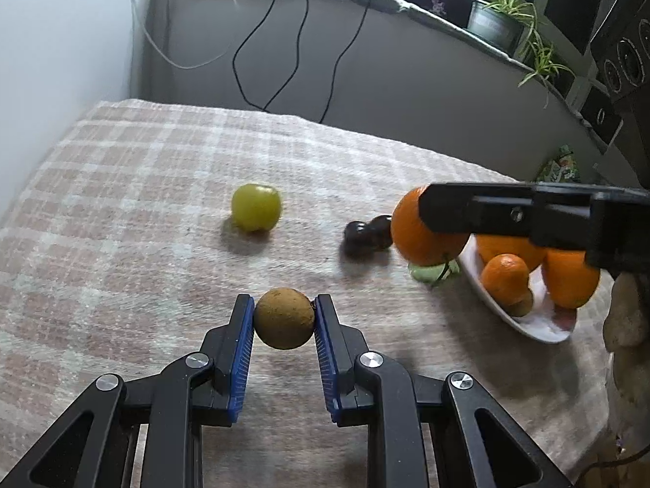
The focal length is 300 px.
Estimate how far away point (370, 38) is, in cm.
48.3
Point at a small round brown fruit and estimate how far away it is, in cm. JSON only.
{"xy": [284, 318], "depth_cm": 10.6}
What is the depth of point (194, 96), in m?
0.550
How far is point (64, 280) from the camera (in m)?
0.139
